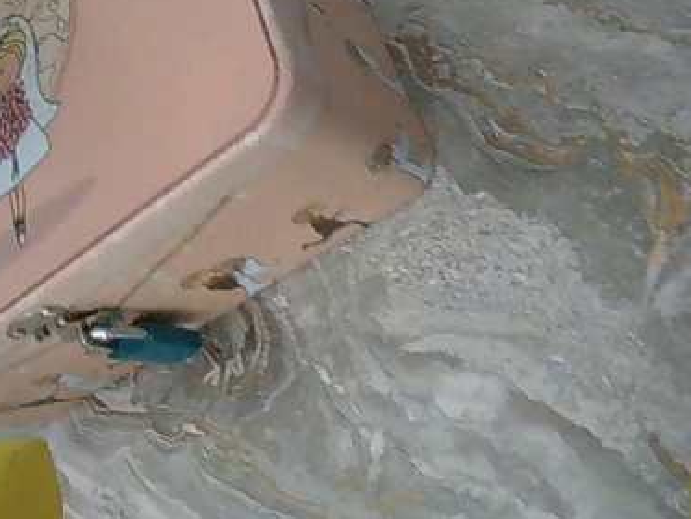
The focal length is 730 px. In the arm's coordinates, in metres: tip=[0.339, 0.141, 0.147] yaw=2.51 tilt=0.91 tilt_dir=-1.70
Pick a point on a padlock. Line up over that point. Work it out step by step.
Padlock: at (152, 341)
Where the gripper would land: (628, 448)
Gap right in the picture ≈ -0.151 m
Gap up in the picture ≈ 0.037 m
Picture right, in the arm's axes = (cos(yaw), sin(yaw)) = (cos(2.51), sin(2.51)) = (-0.807, 0.590)
Picture up, in the arm's axes = (-sin(yaw), cos(yaw)) = (-0.590, -0.807)
Move = gap right * picture right + gap up * picture up = -0.151 * (-0.807, 0.590) + 0.037 * (-0.590, -0.807) = (0.100, -0.119) m
Goal = tip + move = (0.339, 0.141) + (0.100, -0.119) = (0.439, 0.022) m
Length of the move = sqrt(0.100^2 + (-0.119)^2) = 0.155 m
Lined up before moving (within 0.02 m)? 0.155 >= 0.02, so no
